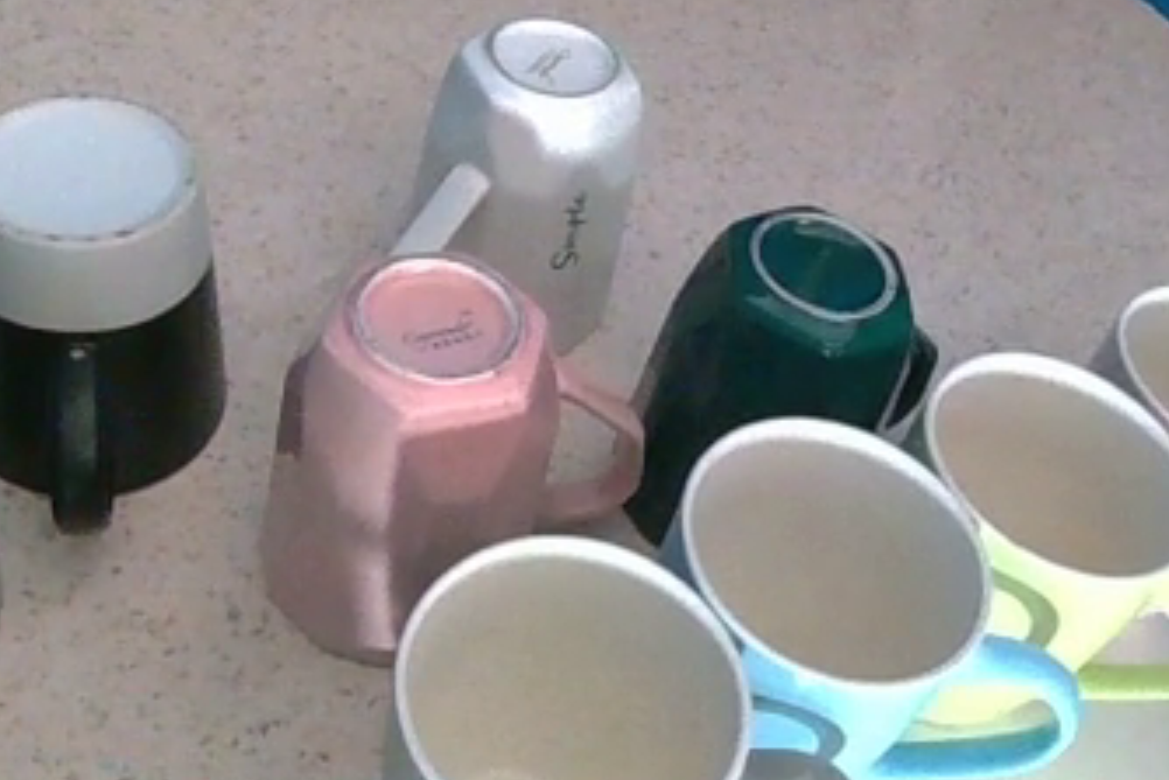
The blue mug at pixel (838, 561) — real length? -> 11.2 cm
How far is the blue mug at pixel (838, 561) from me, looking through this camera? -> 37.8 cm
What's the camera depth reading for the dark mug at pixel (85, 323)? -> 38.8 cm
